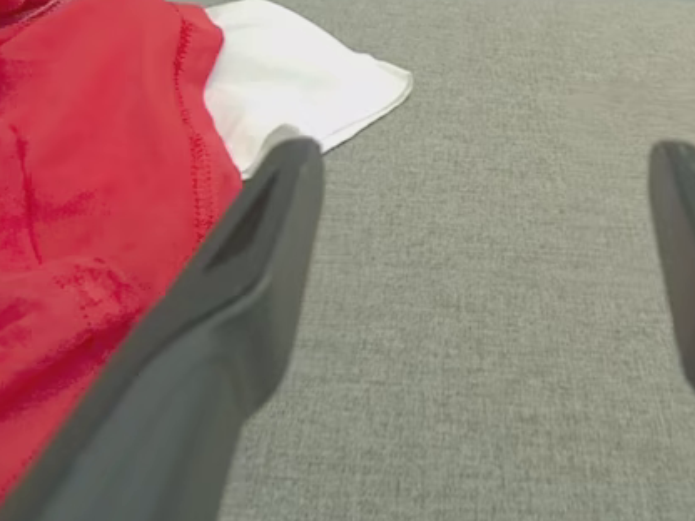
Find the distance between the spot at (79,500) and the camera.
About 6.9 cm.
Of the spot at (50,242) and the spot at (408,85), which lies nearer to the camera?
The spot at (50,242).
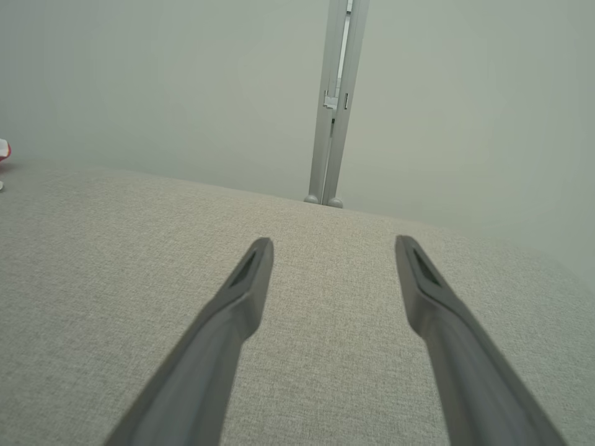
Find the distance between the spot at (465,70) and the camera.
About 61.4 cm.
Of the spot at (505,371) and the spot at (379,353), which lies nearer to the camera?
The spot at (505,371).
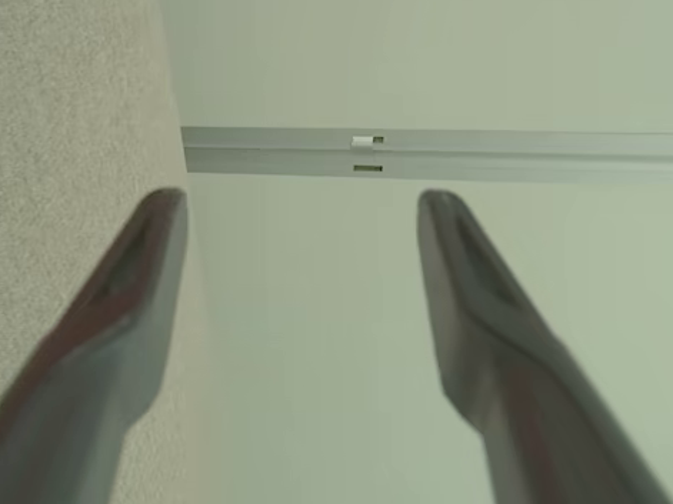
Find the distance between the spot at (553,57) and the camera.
About 73.6 cm.
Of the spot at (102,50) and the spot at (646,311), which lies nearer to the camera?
The spot at (102,50).
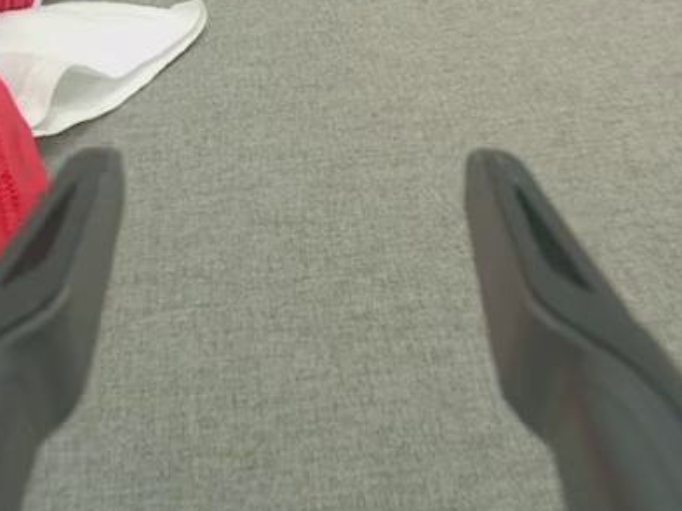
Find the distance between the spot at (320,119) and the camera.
About 28.2 cm.
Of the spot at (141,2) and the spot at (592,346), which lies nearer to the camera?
The spot at (592,346).
